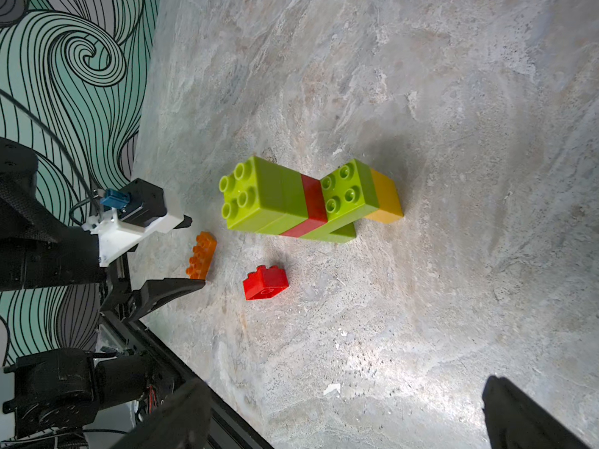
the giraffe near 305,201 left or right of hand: Left.
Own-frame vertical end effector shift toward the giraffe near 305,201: Up.
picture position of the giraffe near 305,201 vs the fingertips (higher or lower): Higher.
